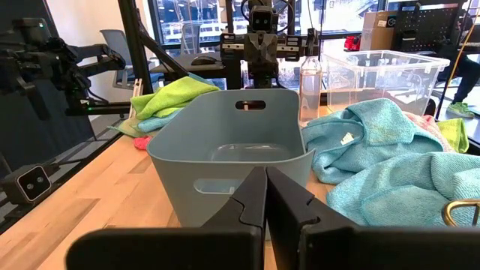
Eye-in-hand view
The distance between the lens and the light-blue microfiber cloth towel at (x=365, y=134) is 37.4 centimetres.
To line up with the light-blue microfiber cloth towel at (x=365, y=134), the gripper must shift right.
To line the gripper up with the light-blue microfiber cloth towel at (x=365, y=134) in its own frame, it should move 17.6 centimetres right and 7.6 centimetres down.
